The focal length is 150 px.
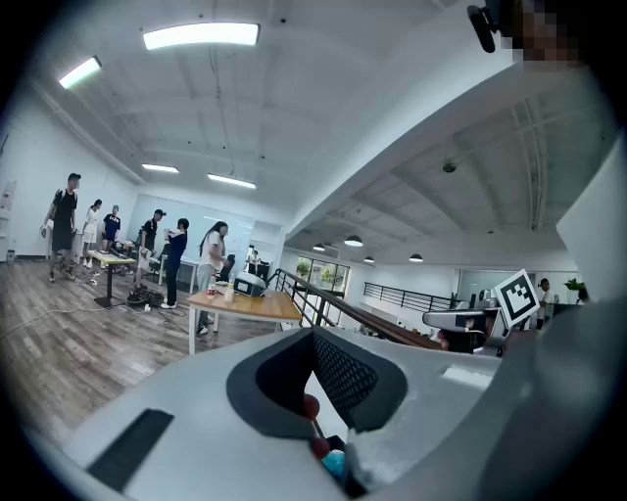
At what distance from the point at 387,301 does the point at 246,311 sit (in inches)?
293.44

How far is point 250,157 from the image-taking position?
3350mm

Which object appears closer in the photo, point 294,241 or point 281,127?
point 281,127

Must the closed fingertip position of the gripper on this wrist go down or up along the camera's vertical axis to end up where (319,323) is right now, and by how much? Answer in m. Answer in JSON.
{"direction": "down", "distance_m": 0.681}

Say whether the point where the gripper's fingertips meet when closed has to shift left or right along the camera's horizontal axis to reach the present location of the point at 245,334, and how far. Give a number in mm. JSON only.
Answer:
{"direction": "left", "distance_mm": 1019}

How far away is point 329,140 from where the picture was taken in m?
2.40

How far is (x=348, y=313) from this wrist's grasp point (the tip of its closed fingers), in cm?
102.9

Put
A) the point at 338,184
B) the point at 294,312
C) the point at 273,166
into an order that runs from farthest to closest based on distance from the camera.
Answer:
1. the point at 273,166
2. the point at 338,184
3. the point at 294,312

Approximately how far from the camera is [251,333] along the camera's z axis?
2.08m

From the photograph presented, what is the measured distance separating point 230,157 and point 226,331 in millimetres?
4059

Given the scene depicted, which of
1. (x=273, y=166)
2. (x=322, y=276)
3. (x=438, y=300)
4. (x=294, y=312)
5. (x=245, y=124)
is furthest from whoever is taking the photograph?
(x=322, y=276)

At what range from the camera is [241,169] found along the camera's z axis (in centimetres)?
372.6

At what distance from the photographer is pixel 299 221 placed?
3.26 m

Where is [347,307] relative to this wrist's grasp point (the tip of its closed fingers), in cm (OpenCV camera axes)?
(25.9, 35.9, 94.1)

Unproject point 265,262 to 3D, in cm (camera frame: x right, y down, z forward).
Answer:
(-180.2, 39.8, 561.0)

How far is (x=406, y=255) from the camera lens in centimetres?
603.4

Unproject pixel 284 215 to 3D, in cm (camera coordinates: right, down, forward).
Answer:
(-85.7, -117.9, 461.9)

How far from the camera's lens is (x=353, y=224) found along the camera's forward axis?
587.4 cm

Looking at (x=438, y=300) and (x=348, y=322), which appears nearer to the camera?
(x=438, y=300)

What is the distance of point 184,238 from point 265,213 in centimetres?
257.2

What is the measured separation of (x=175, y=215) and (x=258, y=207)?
8.598 ft

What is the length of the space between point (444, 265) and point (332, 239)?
16.776ft

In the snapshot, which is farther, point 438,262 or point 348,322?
point 348,322

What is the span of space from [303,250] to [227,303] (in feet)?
21.03

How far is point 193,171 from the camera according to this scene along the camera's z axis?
3645 mm

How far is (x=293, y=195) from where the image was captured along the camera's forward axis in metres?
4.62

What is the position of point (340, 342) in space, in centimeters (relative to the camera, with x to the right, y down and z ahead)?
(1.8, 5.7, 8.4)
